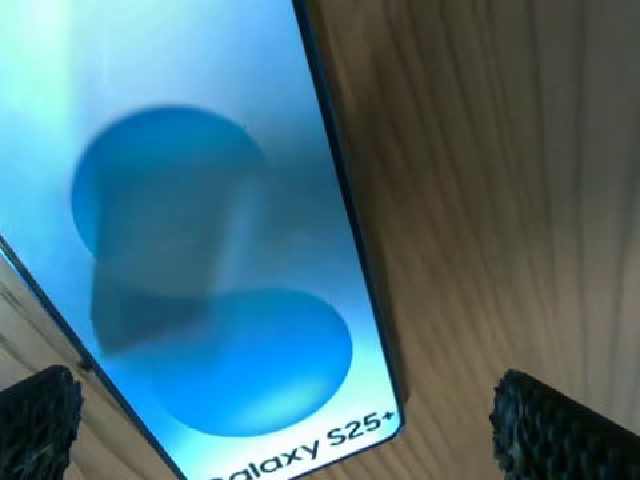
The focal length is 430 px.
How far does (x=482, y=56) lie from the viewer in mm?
104

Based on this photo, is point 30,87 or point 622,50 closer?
point 30,87

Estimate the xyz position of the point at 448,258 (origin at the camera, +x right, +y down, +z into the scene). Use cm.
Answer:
(3.8, 0.5, 13.0)

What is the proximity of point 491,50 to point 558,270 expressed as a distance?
0.259ft

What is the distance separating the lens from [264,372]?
117mm

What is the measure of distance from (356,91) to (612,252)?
0.110m

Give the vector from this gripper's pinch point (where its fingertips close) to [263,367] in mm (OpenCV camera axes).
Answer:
(-8, 1, 21)

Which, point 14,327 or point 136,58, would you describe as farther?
point 14,327

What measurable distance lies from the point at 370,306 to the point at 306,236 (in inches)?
1.16

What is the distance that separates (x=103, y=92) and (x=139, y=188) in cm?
1.9

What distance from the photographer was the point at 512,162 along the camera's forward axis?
12.1 centimetres

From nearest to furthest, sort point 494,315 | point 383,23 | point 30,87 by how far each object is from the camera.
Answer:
point 30,87
point 383,23
point 494,315

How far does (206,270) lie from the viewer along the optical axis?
0.322 ft

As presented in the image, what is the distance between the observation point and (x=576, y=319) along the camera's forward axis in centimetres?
16.3

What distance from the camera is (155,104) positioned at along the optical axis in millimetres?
79

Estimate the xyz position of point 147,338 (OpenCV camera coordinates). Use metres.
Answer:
(-0.042, 0.024, 0.102)

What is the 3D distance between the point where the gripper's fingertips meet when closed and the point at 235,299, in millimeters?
25

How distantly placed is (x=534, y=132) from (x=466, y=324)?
63 millimetres

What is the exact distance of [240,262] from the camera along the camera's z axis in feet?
0.328

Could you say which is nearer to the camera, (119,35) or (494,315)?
(119,35)

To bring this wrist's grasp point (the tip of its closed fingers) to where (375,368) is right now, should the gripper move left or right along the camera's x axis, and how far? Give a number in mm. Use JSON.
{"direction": "right", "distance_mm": 24}

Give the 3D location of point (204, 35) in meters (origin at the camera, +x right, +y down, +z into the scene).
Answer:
(-0.021, -0.037, 0.076)

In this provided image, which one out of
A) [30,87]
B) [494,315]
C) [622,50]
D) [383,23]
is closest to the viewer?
[30,87]

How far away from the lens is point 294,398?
125 mm

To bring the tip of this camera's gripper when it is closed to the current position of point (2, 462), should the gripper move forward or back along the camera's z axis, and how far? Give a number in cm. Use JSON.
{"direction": "back", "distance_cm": 2.5}

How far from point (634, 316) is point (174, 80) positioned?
0.603 feet

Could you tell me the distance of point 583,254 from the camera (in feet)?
0.482
